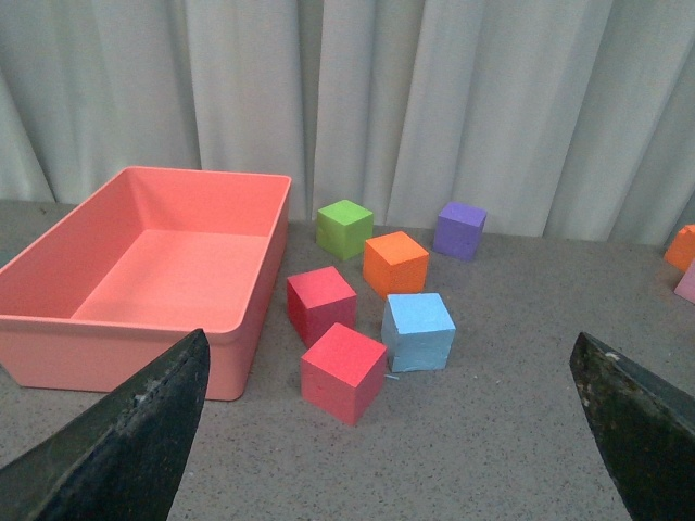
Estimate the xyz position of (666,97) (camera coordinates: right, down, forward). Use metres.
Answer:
(0.442, -0.235, 0.594)

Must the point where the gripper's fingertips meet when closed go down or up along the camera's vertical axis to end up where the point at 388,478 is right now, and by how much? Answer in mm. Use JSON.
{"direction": "down", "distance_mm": 161}

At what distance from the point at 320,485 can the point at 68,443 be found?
331mm

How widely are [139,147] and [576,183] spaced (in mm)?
698

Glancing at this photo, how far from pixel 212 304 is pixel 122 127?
334 mm

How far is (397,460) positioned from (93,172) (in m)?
0.680

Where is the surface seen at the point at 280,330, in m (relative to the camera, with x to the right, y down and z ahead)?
(-0.078, 0.075, 0.511)

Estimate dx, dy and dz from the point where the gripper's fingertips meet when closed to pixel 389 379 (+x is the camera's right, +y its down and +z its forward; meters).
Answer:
(0.034, 0.100, 0.354)

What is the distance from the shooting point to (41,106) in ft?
2.227

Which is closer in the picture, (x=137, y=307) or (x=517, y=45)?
(x=137, y=307)

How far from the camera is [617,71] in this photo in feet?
1.964

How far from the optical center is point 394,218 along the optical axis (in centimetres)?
72.8

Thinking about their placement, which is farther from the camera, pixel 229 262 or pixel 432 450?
pixel 229 262

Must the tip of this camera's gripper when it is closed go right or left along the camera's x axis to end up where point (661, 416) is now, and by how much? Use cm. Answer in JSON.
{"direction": "right", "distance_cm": 4.4}

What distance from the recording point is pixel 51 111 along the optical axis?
68.1 centimetres

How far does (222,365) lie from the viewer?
1.256ft

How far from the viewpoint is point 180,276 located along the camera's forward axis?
1.927 feet

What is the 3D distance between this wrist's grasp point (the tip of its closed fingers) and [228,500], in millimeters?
311

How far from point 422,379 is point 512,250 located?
1.091 ft

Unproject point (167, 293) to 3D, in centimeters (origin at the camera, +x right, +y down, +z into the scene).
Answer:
(-23.0, 3.4, 55.5)

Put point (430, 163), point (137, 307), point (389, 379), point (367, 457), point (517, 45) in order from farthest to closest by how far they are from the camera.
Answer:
point (430, 163) → point (517, 45) → point (137, 307) → point (389, 379) → point (367, 457)

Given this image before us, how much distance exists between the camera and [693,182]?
669 mm

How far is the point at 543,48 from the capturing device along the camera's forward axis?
57.4cm

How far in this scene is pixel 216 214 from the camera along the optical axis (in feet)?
2.183

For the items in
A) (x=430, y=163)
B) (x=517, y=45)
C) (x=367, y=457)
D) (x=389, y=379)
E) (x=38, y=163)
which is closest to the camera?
(x=367, y=457)

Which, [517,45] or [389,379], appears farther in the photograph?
[517,45]

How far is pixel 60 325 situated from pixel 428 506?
337 mm
